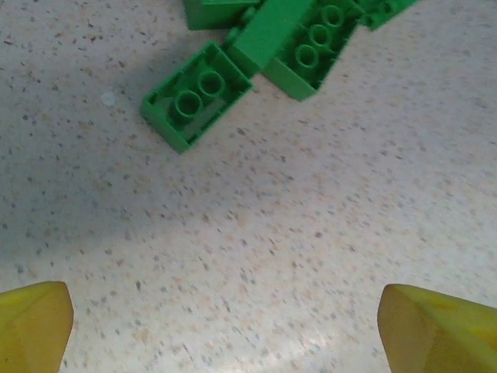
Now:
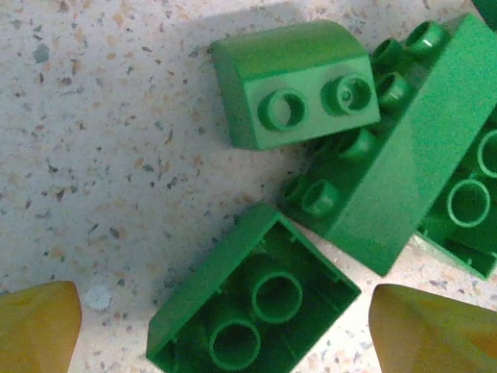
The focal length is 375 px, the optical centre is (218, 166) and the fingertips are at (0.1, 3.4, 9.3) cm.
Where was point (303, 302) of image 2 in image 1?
[224, 86]
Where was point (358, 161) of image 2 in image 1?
[247, 20]
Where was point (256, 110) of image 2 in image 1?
out of view
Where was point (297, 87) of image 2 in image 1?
out of view
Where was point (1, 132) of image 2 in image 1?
[64, 2]
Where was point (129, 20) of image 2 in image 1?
out of view
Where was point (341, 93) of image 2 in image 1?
out of view
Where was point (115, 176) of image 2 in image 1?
[124, 34]
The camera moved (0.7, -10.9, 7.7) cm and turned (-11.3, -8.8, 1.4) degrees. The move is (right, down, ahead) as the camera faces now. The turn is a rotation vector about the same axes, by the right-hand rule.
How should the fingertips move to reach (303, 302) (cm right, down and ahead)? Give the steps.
In image 1: (224, 86)
Lens distortion: small
Without the rotation = (224, 86) rotated by (11.3, 8.8, -1.4) degrees = (282, 1)
Parallax in y = 1 − 302 = -301 px
Pixels from centre = 1 − 166 = -165 px
Depth = (focal length × move down − pixels from centre × move ahead) ÷ parallax = (375 × (-10.9) − (-165) × 7.7) ÷ (-301) = (-4087.5 − (-1270.5)) ÷ (-301) = -2817 ÷ (-301) = 9.4 cm
Right of the camera = (x − centre x) × depth ÷ focal length = (303 − 218) × 9.4 ÷ 375 = 2.1 cm
Down from the camera = (y − centre y) × depth ÷ focal length = (302 − 166) × 9.4 ÷ 375 = 3.4 cm
Offset = (right, down, depth) − fingertips = (2.1, 3.4, 9.4) − (0.1, 3.4, 9.3) = (2.0, 0.0, 0.1) cm
Between the fingers? yes
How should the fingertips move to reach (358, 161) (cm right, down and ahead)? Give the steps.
In image 1: (247, 20)
Lens distortion: small
Without the rotation = (247, 20) rotated by (11.3, 8.8, -1.4) degrees = (308, -80)
Parallax in y = -80 − 161 = -241 px
Pixels from centre = -80 − 166 = -246 px
Depth = (focal length × move down − pixels from centre × move ahead) ÷ parallax = (375 × (-10.9) − (-246) × 7.7) ÷ (-241) = (-4087.5 − (-1894.2)) ÷ (-241) = -2193.3 ÷ (-241) = 9.1 cm
Right of the camera = (x − centre x) × depth ÷ focal length = (358 − 218) × 9.1 ÷ 375 = 3.4 cm
Down from the camera = (y − centre y) × depth ÷ focal length = (161 − 166) × 9.1 ÷ 375 = -0.1 cm
Offset = (right, down, depth) − fingertips = (3.4, -0.1, 9.1) − (0.1, 3.4, 9.3) = (3.3, -3.5, -0.2) cm
Between the fingers? no
